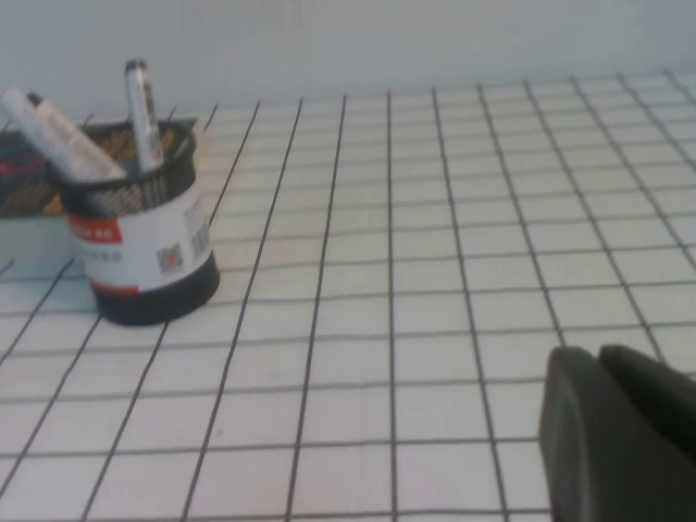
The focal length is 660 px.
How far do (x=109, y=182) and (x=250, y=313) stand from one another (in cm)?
11.8

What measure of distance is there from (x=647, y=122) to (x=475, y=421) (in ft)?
1.291

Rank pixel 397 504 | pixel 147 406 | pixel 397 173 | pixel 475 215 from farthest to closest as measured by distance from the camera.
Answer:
pixel 397 173 → pixel 475 215 → pixel 147 406 → pixel 397 504

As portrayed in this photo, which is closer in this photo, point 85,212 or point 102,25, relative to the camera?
point 85,212

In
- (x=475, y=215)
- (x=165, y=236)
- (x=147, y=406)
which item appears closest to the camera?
(x=147, y=406)

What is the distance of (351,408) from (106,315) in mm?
187

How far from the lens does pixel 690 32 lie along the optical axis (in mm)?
663

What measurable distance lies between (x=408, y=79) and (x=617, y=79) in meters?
0.213

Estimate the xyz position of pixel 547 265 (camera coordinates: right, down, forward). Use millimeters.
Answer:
(137, -2, 433)

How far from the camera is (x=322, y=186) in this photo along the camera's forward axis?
22.05 inches

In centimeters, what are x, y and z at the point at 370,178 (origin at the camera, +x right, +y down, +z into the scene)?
(2.7, -7.7, 56.2)

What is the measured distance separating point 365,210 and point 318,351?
166 millimetres

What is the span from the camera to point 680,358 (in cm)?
35.3

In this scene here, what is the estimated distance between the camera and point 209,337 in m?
0.409

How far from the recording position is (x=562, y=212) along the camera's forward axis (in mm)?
485

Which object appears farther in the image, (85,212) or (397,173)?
(397,173)

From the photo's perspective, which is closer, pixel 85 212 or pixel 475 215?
pixel 85 212

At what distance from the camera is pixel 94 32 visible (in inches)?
28.38

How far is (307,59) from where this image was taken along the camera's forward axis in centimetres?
71.5

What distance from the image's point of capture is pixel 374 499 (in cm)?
30.1

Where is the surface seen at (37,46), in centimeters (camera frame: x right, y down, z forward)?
(-33.5, -24.7, 73.6)

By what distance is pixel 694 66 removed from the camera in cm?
68.0

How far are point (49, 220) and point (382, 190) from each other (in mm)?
257
